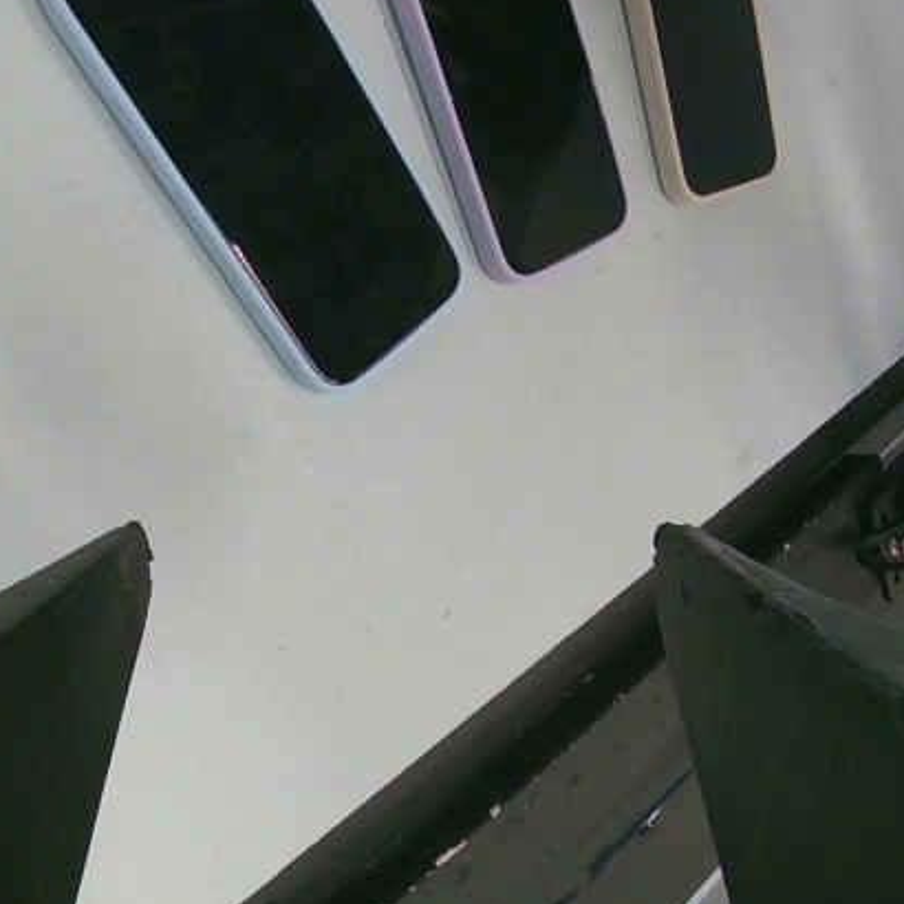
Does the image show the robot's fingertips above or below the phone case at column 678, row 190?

below

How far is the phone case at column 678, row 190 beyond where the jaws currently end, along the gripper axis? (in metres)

0.245

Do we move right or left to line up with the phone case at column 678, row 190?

right

